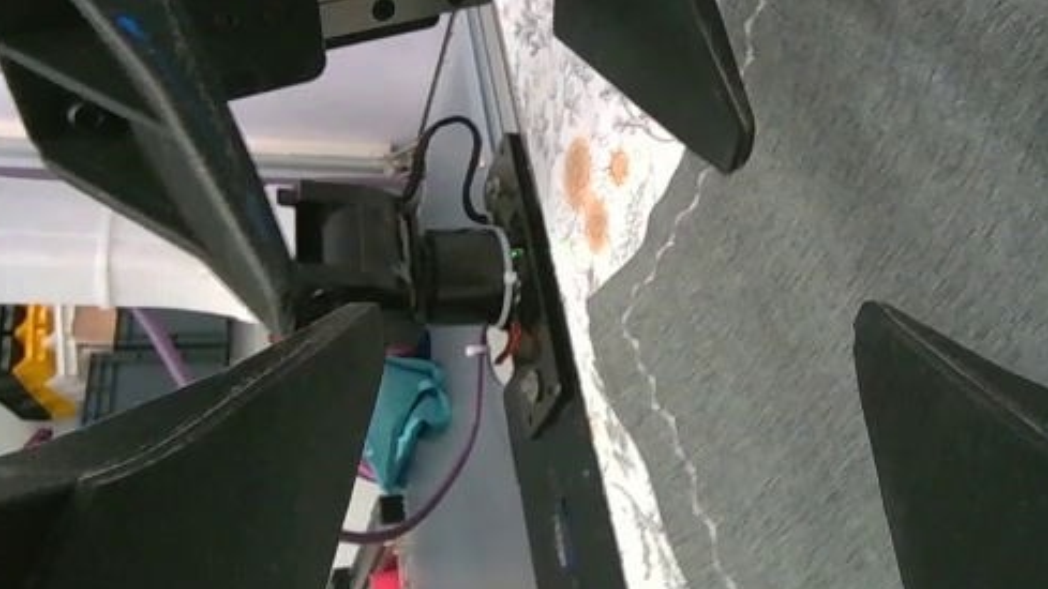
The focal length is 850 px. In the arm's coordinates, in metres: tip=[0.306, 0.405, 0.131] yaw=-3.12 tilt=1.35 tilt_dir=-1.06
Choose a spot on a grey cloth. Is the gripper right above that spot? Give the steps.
Grey cloth: pixel (974, 161)
Spot straight below the gripper: (616, 321)
Error right in the image ≈ -0.013 m (as if seen from straight overhead; perspective puts the point's pixel right of the landing spot)
Error up in the image ≈ 0.042 m
Image right, in the arm's axes = (cos(yaw), sin(yaw)) = (cos(-3.12), sin(-3.12)) = (-1.000, -0.022)
Image up, in the arm's axes = (-sin(yaw), cos(yaw)) = (0.022, -1.000)
Move = error right · image right + error up · image up = -0.013 · (-1.000, -0.022) + 0.042 · (0.022, -1.000) = (0.014, -0.042) m
Goal = tip + move = (0.306, 0.405) + (0.014, -0.042) = (0.320, 0.363) m
Length of the move = √(0.014² + (-0.042)²) = 0.044 m
Lined up (within 0.02 m)? 0.044 ≥ 0.02, so no
